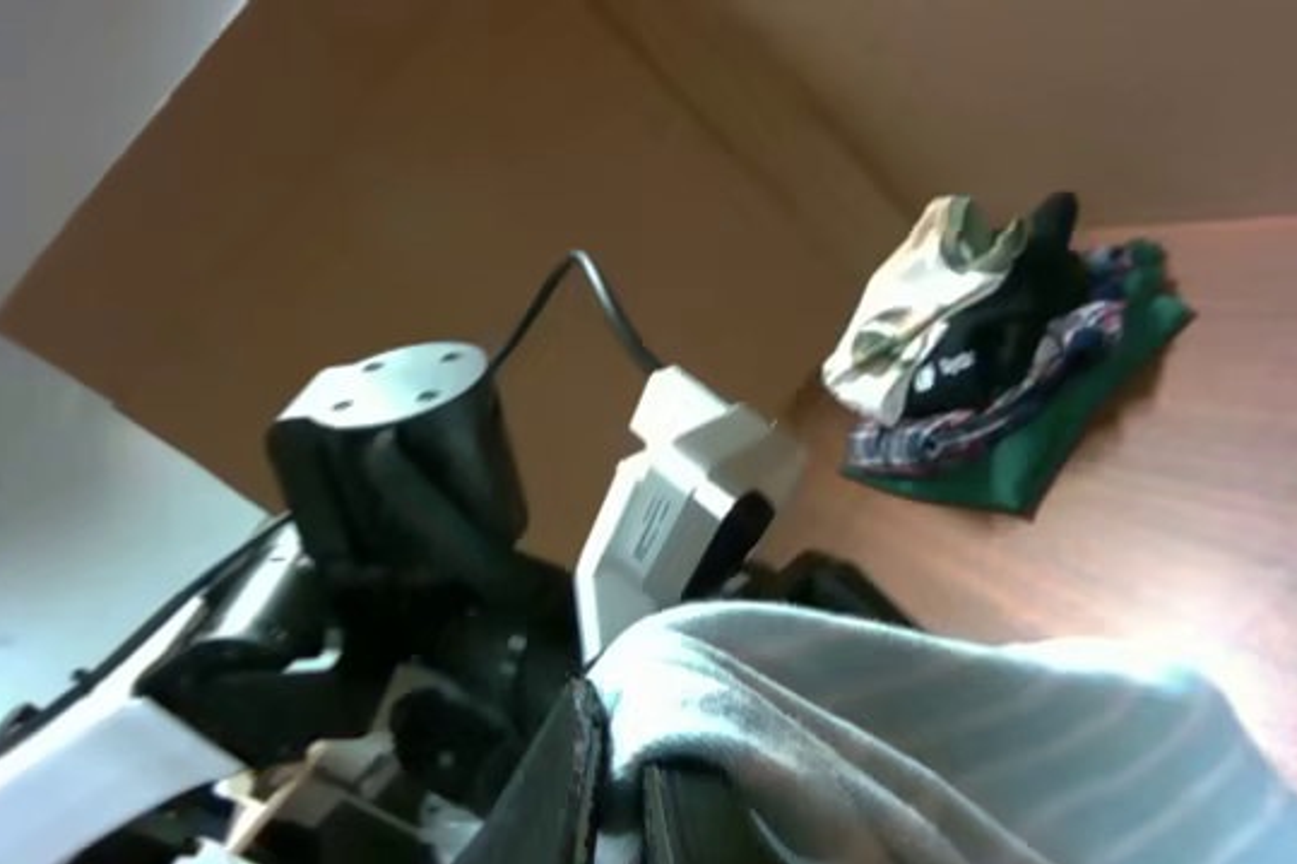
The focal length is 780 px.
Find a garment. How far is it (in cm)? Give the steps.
Location: (944, 268)
Opposite edges: (843, 402), (983, 219)
Size in pixels = √((983 − 843)² + (402 − 219)²) = 230 px
Actual size ≈ 19.3 cm
Depth = focal length × actual size ÷ size in pixels = 780 × 19.3 ÷ 230 = 65.5 cm
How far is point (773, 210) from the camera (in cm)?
97.9
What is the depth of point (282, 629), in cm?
26.1
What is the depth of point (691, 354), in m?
0.99
